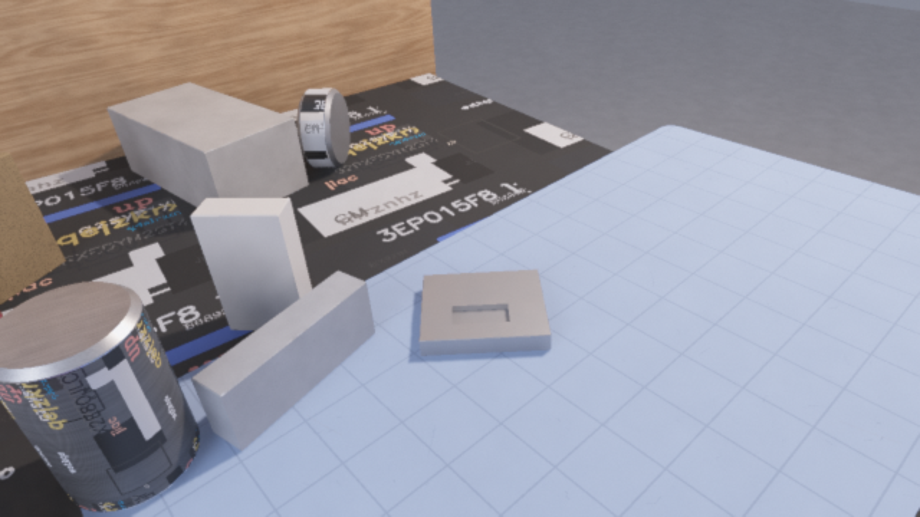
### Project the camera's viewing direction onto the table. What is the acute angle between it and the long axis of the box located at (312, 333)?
36°.

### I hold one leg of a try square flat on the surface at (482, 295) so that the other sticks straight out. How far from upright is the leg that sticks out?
0°.

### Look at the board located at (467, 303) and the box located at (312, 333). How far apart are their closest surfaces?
3.5 cm.

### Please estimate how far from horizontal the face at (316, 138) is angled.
82°.

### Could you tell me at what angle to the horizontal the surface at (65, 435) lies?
90°.

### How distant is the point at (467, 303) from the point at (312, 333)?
11.8 cm.

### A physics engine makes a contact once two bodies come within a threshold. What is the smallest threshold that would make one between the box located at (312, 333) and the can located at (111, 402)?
0.7 cm.

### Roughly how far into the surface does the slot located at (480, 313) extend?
0.5 cm.

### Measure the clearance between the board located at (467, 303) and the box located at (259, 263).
8.3 cm.

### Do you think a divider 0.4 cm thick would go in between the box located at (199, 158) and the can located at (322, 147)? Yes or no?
Yes.

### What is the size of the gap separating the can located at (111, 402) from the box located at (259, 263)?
8.0 cm.

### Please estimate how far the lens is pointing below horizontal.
35°.

